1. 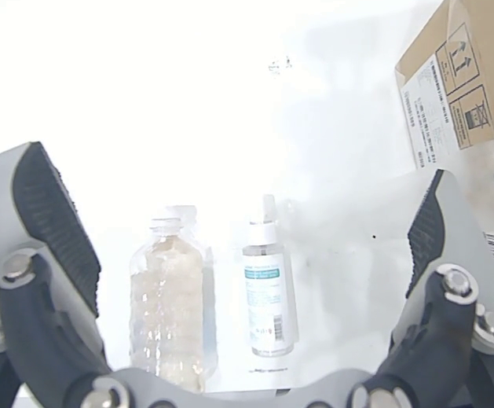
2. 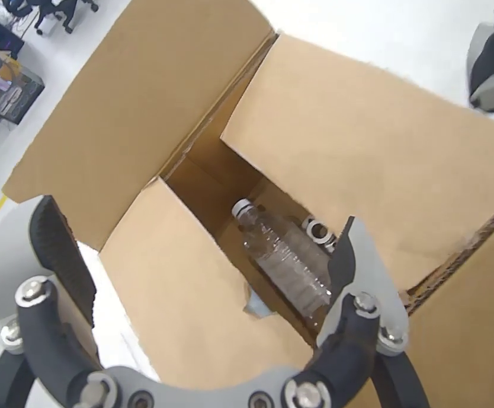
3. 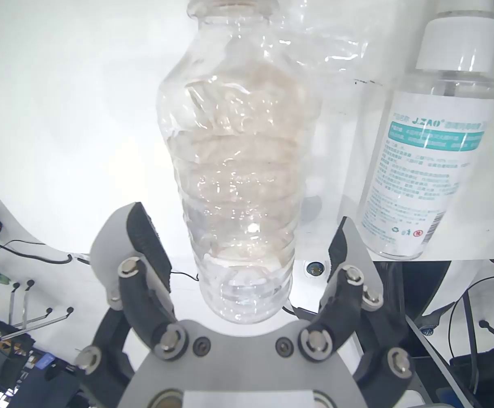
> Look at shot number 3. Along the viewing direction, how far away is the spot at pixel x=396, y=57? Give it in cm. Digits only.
9.0
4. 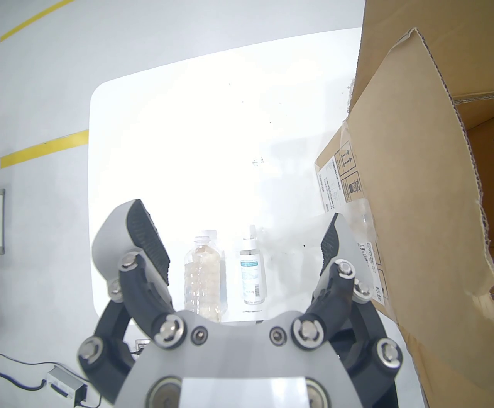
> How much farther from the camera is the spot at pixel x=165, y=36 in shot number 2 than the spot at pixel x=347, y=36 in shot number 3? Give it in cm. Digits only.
17.2
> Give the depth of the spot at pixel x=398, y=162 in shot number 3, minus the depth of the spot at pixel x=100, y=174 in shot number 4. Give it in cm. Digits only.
-33.6
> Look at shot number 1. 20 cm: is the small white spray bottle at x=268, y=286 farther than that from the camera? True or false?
true
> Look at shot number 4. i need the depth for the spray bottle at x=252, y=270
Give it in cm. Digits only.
32.8
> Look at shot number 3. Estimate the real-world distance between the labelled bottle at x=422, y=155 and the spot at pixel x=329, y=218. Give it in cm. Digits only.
7.5
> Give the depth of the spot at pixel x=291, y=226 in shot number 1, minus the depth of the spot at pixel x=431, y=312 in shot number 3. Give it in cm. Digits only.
-24.1
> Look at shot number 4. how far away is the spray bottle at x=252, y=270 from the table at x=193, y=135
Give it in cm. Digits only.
30.8
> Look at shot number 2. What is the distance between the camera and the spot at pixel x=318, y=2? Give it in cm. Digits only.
48.5
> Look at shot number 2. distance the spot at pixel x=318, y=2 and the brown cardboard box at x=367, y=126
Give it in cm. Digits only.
37.1
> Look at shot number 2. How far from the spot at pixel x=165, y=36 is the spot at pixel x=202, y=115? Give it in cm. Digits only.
8.3
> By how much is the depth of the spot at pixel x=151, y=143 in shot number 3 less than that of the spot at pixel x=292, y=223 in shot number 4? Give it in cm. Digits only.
23.0
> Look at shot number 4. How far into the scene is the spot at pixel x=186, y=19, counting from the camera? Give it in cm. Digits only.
116.9
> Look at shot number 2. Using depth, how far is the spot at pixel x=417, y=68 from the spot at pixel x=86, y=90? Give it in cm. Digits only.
40.2
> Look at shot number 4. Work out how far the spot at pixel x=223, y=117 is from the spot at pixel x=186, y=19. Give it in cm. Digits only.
136.4
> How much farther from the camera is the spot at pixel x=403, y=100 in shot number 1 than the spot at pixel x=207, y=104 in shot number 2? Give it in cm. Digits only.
4.9
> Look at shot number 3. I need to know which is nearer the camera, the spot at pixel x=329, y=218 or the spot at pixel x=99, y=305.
spot at pixel x=329, y=218
